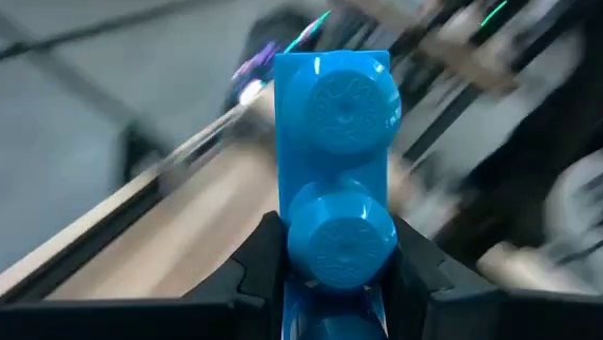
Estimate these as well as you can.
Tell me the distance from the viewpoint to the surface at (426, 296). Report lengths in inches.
2.6 inches.

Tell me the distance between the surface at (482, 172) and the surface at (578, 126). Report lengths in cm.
12.1 centimeters.

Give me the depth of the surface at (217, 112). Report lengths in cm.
186.6 centimeters.

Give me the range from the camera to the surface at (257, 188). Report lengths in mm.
469 millimeters.

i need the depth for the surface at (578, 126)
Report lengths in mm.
420 millimeters.

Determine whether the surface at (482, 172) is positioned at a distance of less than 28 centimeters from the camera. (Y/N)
N.

